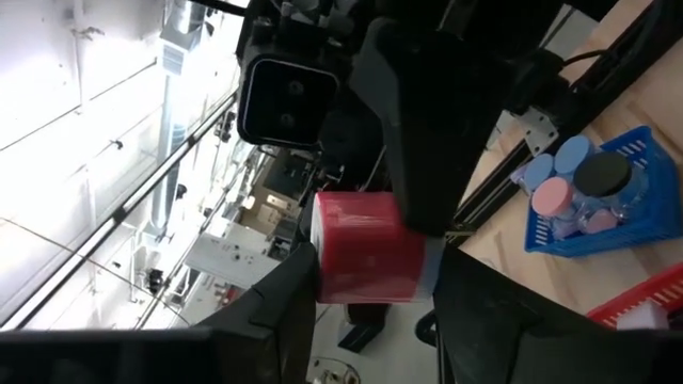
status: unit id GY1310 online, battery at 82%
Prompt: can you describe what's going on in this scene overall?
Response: a gripper with black fingers is up close to a red, block-shaped item, with black equipment right behind it. off to the right there's a wooden surface with a blue basket of capped bottles and part of a red basket. the background looks like a bright industrial or lab space with white walls and exposed ductwork, and the view is tilted.

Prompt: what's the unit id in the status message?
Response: the unit id is GY1310.

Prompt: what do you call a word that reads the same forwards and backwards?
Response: it's called a palindrome, like "level".

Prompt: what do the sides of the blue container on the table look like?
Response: its sides are perforated with rows of small slots or holes.

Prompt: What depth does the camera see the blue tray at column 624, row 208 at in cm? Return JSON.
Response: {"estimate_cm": 33}

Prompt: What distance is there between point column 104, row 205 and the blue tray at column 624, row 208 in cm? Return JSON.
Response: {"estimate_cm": 464}

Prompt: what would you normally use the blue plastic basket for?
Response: it's normally used for holding and organizing small items.

